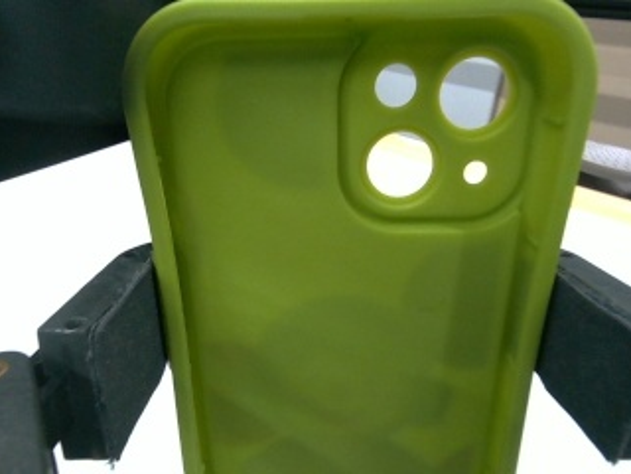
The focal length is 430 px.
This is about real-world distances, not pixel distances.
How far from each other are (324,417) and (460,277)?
0.04 m

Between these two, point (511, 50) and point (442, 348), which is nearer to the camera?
point (511, 50)

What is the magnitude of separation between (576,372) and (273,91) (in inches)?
2.73

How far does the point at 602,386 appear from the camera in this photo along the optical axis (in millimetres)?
69

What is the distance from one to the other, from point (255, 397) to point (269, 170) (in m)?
0.05

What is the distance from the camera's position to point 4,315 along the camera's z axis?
26.1 cm

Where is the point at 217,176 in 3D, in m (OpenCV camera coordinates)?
(-0.016, -0.010, 0.072)

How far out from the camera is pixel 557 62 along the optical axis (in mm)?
62

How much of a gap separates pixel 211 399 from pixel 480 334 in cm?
5.5

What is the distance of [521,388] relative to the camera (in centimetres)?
8.5

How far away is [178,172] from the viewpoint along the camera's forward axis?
7.1 centimetres

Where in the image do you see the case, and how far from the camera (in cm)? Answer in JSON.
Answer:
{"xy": [332, 297], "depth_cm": 8.1}

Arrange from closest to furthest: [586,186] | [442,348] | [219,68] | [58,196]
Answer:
[219,68]
[442,348]
[58,196]
[586,186]

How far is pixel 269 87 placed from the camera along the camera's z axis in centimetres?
6.7

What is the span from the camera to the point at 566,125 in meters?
0.06

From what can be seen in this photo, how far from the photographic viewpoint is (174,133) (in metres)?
0.07

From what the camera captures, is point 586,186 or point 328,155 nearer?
point 328,155

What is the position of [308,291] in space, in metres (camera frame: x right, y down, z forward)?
(-0.001, 0.010, 0.080)
